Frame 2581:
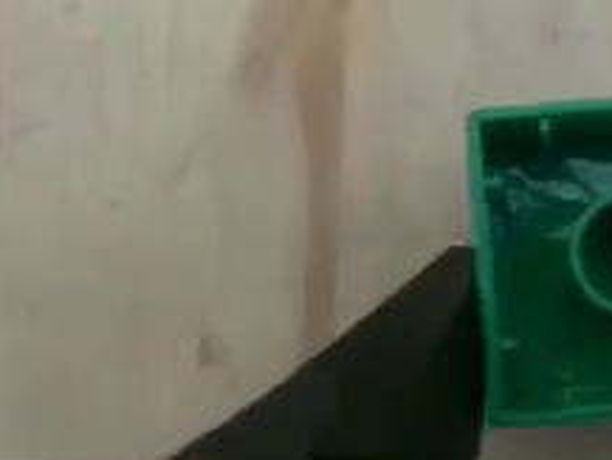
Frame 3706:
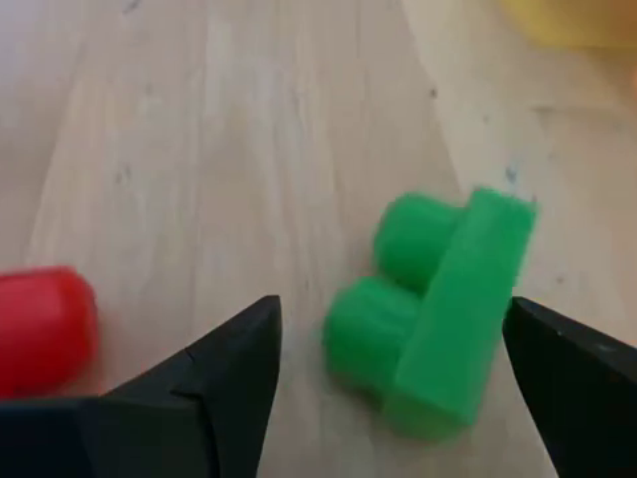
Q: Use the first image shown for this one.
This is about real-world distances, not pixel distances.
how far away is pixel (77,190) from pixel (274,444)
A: 0.069m.
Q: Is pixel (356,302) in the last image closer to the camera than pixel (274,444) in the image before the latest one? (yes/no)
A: No.
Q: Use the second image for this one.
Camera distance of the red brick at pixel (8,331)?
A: 0.092m.
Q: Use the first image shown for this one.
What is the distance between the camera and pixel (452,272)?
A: 0.096m.
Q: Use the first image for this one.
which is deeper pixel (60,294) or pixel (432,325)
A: Pixel (60,294).
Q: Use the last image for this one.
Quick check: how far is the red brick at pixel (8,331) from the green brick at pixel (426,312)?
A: 0.087m.
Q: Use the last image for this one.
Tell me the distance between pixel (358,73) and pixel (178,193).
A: 0.093m.
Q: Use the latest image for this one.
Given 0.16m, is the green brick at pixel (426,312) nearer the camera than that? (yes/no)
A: Yes.
